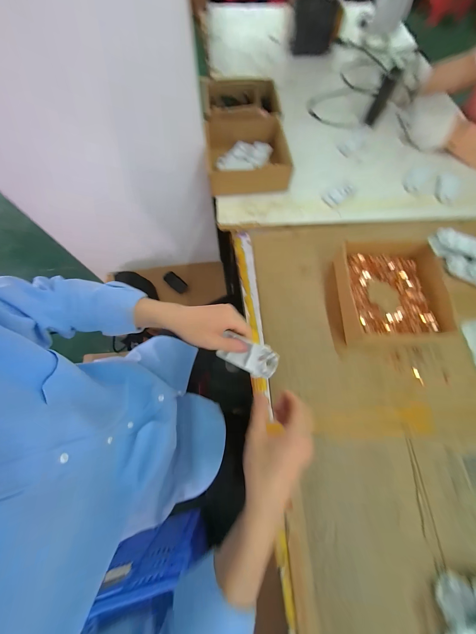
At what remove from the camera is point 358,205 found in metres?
0.575

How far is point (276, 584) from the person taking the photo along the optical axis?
976 millimetres

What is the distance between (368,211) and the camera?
22.44 inches

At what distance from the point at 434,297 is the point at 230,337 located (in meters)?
0.438

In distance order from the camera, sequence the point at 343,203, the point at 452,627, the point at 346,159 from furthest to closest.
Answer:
the point at 346,159
the point at 343,203
the point at 452,627

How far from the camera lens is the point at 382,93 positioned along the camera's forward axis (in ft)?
2.028

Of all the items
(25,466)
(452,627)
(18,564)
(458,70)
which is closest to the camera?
(18,564)

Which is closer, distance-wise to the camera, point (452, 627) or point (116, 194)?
point (452, 627)

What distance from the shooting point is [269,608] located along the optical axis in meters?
0.886

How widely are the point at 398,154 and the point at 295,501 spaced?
2.941 ft

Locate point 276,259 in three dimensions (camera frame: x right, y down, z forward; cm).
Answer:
(9.7, -14.3, 55.6)

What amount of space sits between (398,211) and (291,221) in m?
0.280

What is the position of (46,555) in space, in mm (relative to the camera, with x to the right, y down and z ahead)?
(-168, 210, 196)

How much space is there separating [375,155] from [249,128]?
367 mm

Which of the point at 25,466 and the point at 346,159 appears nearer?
the point at 25,466

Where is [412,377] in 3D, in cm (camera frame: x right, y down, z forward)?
(33.2, 11.6, 42.3)

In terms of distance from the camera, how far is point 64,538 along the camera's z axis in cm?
21.4

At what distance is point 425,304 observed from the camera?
45.8 centimetres

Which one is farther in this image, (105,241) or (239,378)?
(239,378)

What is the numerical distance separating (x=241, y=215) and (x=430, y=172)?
54.1 centimetres

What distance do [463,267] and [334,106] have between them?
0.617 meters

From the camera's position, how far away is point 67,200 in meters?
0.639

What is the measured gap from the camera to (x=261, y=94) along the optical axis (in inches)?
24.43
